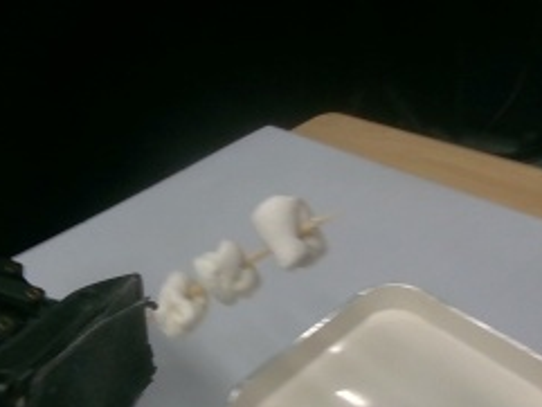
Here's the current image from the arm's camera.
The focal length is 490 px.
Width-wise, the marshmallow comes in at 1.8 cm.
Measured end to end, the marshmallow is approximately 2.6 cm.
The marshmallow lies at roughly 17.0 cm from the camera.
